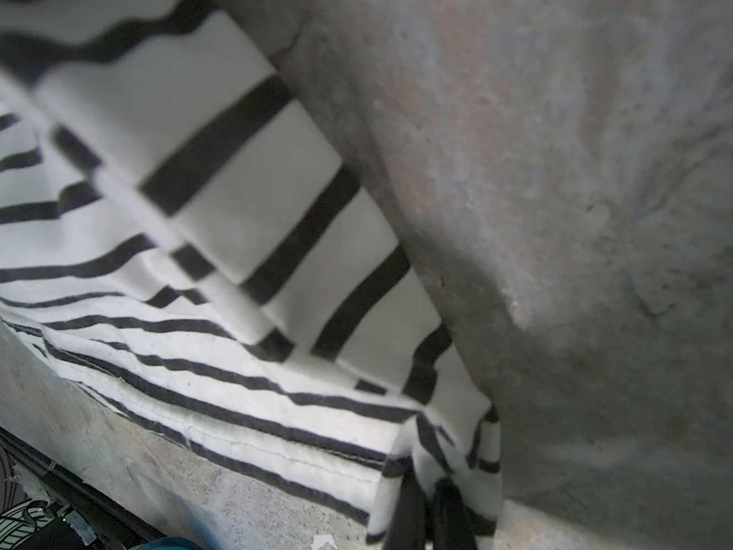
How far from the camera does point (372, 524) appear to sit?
0.102 meters

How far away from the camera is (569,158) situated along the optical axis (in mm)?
56

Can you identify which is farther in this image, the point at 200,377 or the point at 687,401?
the point at 200,377

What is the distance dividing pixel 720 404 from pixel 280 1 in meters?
0.107

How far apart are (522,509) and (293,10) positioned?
11.7 centimetres

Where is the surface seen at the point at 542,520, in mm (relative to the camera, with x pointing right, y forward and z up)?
(44, 85, -57)

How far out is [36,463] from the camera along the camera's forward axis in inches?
19.49

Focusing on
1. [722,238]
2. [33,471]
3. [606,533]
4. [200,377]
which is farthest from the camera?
[33,471]

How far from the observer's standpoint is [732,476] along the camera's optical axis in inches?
2.21

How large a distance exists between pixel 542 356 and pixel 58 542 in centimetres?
48.4

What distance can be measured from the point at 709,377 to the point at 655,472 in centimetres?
2.3

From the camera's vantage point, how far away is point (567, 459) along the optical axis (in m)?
0.075

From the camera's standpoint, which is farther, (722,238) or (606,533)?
(606,533)

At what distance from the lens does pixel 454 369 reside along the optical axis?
8.0cm

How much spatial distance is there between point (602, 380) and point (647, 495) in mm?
26

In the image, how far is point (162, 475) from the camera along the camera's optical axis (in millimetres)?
251

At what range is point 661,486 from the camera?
2.54 inches

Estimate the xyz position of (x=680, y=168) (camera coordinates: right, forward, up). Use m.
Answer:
(0.046, 0.047, 0.015)

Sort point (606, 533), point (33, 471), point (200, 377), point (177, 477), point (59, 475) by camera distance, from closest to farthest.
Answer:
point (606, 533), point (200, 377), point (177, 477), point (59, 475), point (33, 471)

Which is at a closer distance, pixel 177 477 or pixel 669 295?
pixel 669 295

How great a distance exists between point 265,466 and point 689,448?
14.7 centimetres

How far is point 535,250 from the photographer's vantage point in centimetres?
6.4

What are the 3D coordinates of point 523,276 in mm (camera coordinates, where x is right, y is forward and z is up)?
(30, 67, 0)
